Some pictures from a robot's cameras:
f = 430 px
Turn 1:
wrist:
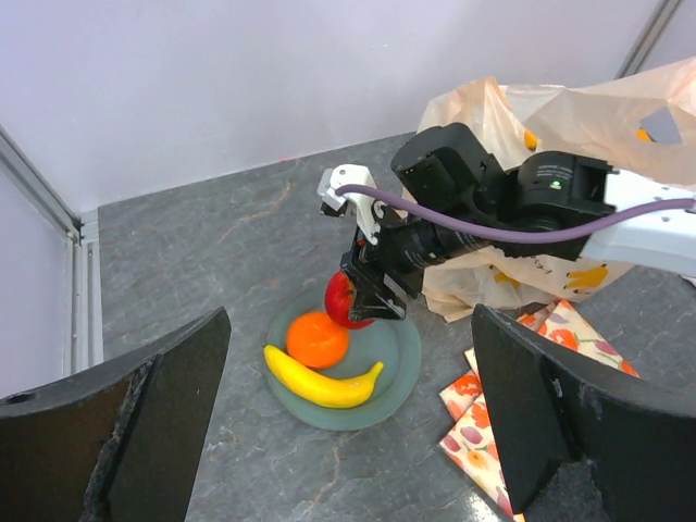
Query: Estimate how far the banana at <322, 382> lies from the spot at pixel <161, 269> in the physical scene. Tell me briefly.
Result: Around 0.341 m.
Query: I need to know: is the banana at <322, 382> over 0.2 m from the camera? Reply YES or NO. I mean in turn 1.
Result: YES
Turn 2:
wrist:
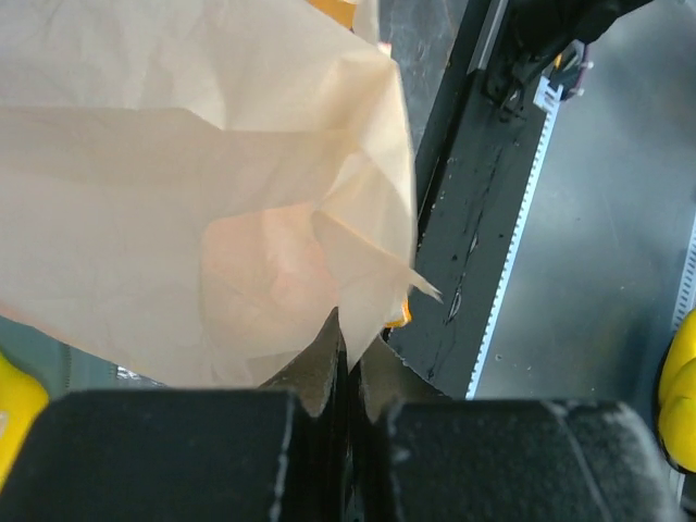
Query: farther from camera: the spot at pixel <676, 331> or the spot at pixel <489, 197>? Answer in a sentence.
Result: My answer is the spot at pixel <676, 331>.
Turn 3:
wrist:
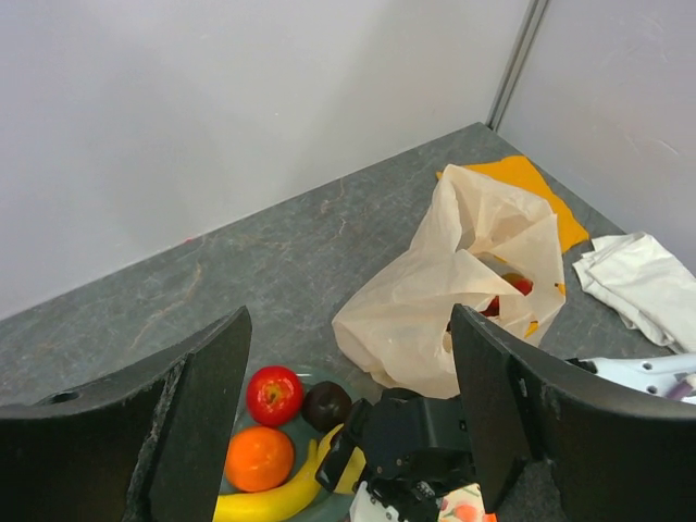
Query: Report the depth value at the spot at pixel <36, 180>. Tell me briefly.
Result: Looks like 0.555 m.
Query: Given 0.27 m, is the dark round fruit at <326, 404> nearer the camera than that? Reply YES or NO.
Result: NO
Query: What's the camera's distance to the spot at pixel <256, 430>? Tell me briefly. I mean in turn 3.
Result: Approximately 0.537 m.
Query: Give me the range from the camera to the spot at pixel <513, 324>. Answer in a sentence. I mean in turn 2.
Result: The camera is 0.493 m from the spot at pixel <513, 324>.
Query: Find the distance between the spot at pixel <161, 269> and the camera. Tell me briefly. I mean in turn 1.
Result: About 0.693 m.
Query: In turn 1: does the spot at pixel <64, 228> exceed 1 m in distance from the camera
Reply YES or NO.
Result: NO
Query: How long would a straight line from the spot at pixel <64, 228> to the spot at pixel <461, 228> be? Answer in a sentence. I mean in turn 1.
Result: It's about 0.723 m.
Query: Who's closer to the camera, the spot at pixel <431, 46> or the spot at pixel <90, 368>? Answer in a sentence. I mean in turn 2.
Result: I'd say the spot at pixel <90, 368>.
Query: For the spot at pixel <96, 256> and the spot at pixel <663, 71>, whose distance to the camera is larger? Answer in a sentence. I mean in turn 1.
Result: The spot at pixel <96, 256> lies farther out.
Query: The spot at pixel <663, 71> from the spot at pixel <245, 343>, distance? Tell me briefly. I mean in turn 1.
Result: About 0.600 m.
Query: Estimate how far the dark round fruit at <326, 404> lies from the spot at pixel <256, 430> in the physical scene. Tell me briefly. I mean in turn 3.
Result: Just about 0.094 m.
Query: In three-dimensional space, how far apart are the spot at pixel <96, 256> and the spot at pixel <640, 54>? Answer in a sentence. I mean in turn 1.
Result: They're about 1.145 m apart.
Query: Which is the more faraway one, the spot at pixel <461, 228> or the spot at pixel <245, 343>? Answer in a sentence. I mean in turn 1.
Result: That would be the spot at pixel <245, 343>.
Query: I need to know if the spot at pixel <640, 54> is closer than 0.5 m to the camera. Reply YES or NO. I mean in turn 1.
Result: NO
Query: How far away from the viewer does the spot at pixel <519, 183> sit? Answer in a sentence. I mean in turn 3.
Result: The camera is 0.913 m from the spot at pixel <519, 183>.
